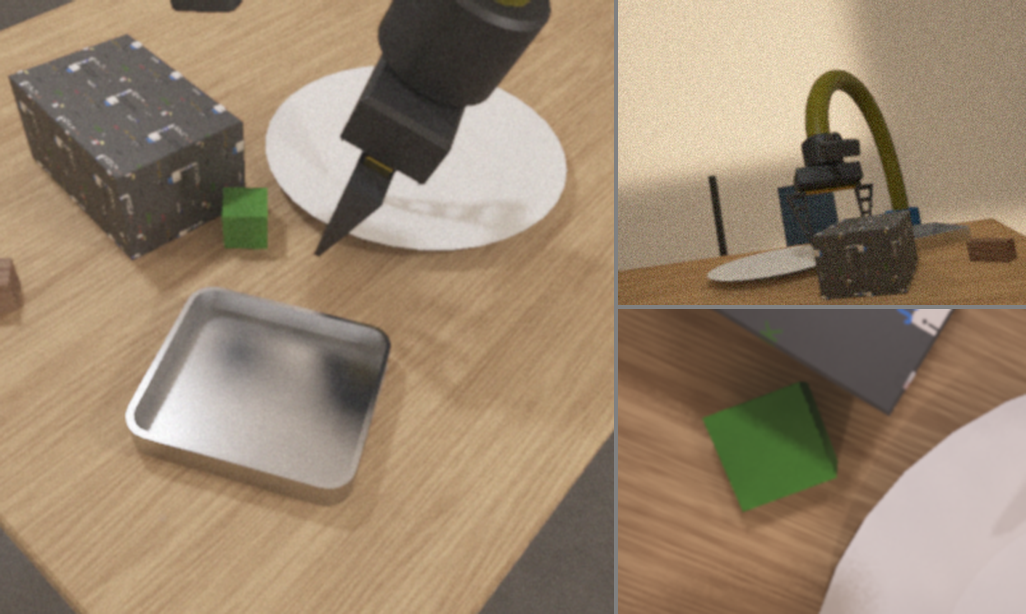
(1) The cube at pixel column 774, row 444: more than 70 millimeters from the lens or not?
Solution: yes
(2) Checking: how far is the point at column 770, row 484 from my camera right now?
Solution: 130 millimeters
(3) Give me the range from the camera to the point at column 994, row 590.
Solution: 158 millimeters
